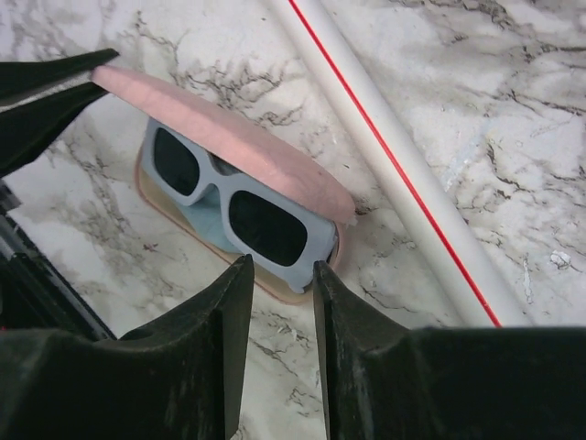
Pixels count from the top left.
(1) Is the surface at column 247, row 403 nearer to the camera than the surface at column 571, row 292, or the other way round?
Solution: surface at column 571, row 292
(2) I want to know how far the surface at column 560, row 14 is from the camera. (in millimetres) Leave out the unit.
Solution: 170
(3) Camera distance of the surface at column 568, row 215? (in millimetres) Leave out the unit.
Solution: 165
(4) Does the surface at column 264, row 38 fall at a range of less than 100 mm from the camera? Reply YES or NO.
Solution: NO
